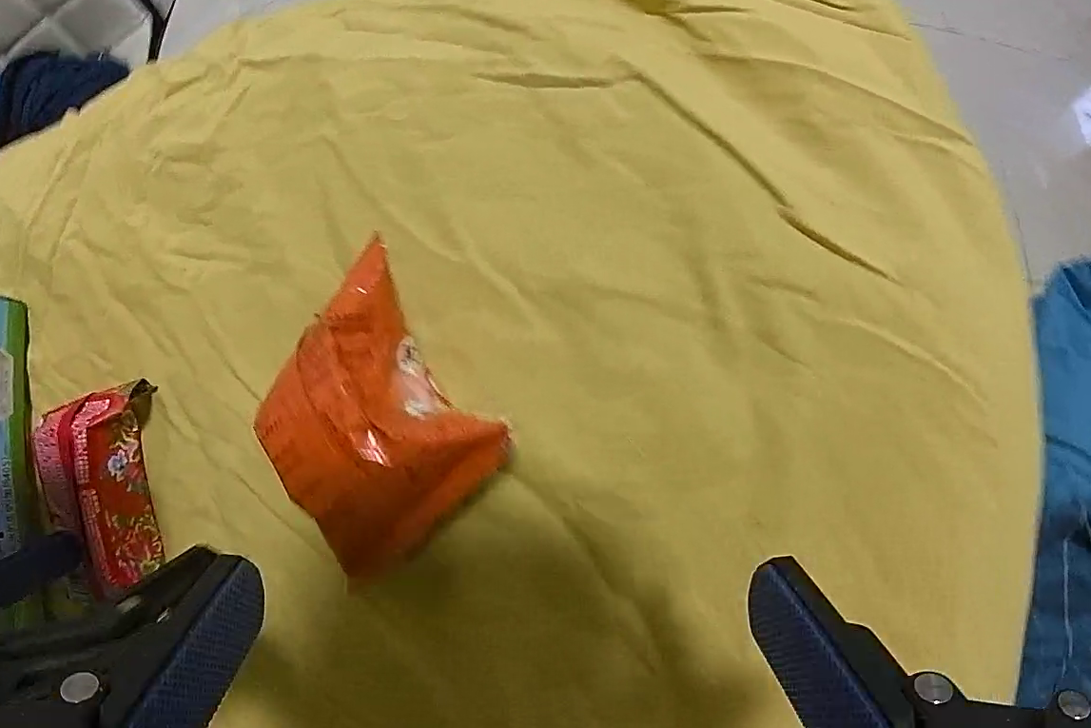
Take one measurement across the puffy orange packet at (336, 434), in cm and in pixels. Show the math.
True span ≈ 5.7 cm
Edge pixels: (278, 474), (428, 372)
Span in the image = √((428 - 278)² + (474 - 372)²) = 181 px
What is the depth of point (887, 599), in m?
0.162
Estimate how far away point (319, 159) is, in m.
0.214
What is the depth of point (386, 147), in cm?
20.9
